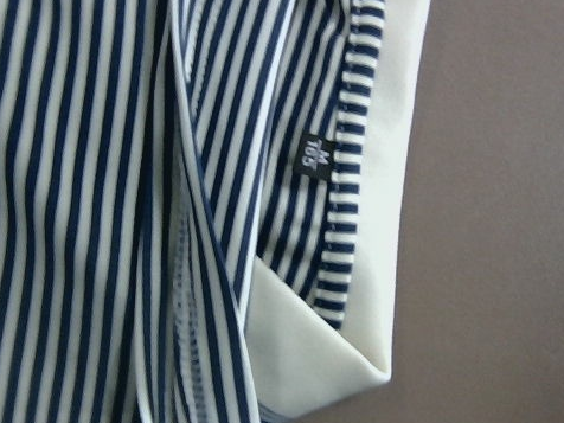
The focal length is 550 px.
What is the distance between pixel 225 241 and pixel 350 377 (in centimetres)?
6.1

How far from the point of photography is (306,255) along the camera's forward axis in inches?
7.28

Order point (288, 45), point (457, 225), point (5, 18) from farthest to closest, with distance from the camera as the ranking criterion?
point (457, 225), point (288, 45), point (5, 18)

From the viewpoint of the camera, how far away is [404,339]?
202 mm

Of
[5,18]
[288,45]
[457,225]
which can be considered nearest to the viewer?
[5,18]

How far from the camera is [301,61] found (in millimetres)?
185

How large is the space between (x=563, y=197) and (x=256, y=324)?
139 mm

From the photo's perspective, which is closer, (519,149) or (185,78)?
(185,78)

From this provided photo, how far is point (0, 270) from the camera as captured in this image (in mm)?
160

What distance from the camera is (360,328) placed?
187 mm

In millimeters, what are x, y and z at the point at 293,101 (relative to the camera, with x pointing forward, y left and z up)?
(184, -4, 37)

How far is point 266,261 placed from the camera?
0.186 meters

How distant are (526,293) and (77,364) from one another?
169mm

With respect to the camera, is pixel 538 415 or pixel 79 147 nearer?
pixel 79 147

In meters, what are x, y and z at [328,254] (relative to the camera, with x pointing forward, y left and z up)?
(0.184, -0.016, -0.014)

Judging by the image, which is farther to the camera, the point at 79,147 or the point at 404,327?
the point at 404,327

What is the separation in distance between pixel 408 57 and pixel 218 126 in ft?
0.235

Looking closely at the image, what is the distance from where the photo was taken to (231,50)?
0.570ft

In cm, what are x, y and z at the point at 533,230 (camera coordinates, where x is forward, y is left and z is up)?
(21.9, -10.1, -0.8)

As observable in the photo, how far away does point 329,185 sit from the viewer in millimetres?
185

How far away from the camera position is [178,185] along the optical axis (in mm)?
169

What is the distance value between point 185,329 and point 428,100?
0.121 meters

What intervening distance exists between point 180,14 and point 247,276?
0.082 metres
